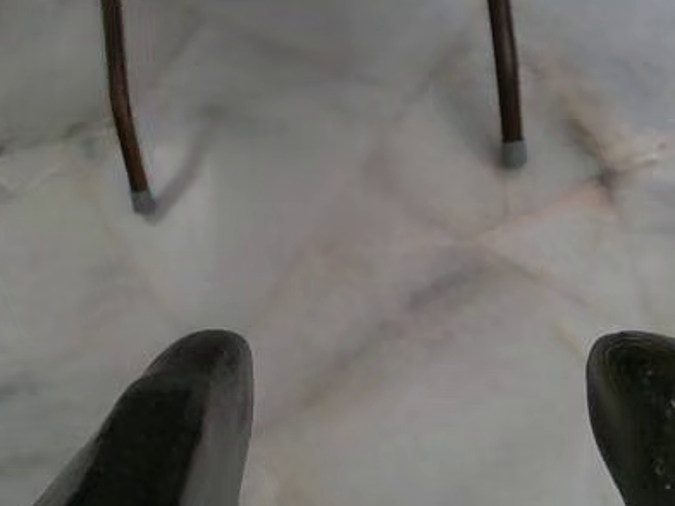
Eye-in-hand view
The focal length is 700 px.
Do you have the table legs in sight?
yes
